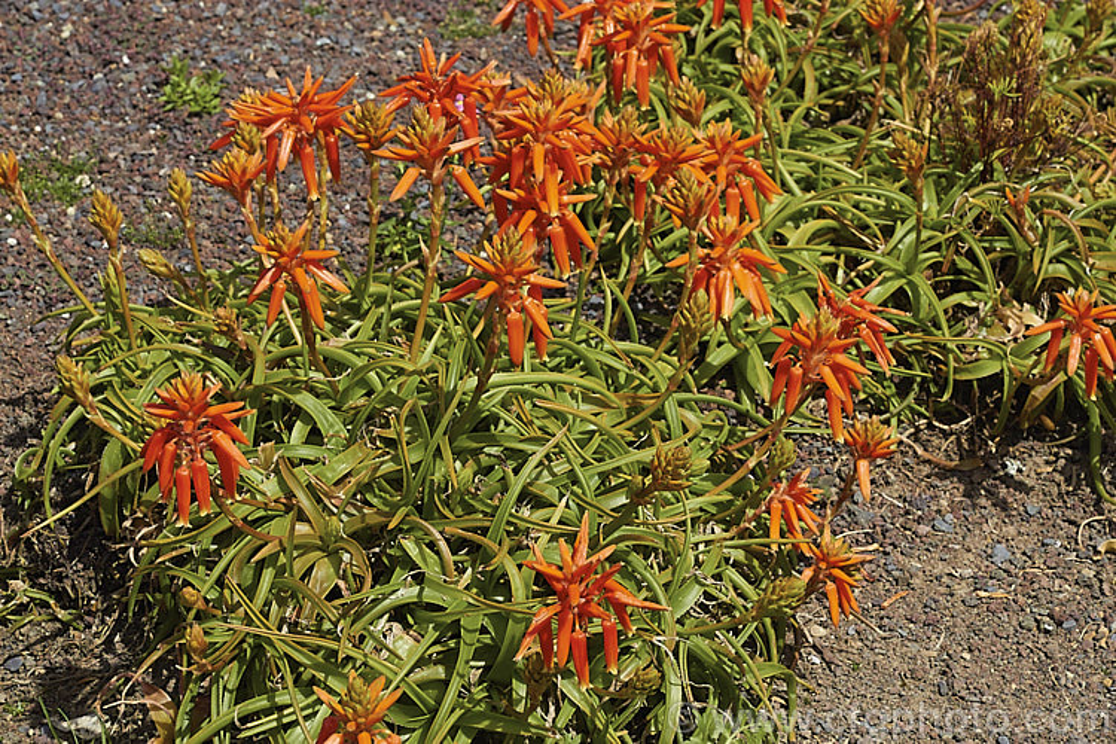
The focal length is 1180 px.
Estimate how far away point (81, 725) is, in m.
3.002
